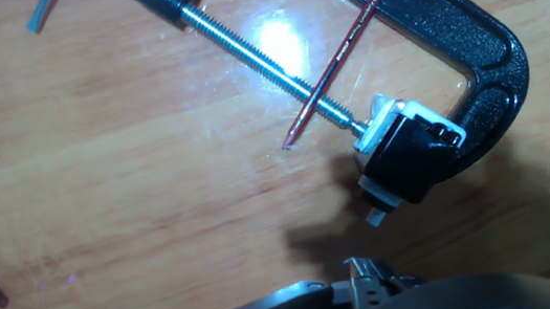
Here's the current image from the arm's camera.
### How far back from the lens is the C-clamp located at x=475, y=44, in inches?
14.3 in

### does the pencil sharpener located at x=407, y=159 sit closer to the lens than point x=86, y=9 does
yes

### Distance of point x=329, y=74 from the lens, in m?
0.362 m

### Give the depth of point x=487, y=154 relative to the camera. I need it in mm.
385 mm

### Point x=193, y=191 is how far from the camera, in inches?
15.9 in

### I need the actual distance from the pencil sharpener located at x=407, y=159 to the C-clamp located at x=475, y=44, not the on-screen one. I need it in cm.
12.4 cm

